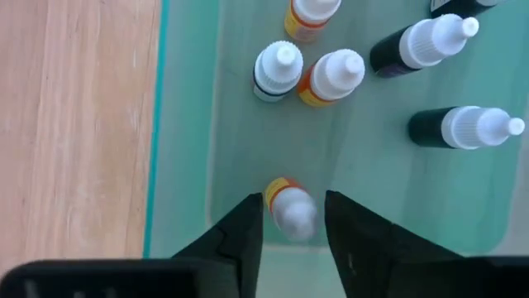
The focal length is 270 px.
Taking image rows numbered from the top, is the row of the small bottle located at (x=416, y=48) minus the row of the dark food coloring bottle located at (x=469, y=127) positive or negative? negative
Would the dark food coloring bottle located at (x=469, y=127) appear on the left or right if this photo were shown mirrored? left
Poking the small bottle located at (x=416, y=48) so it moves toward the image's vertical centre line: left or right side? right
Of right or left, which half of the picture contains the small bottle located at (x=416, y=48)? right
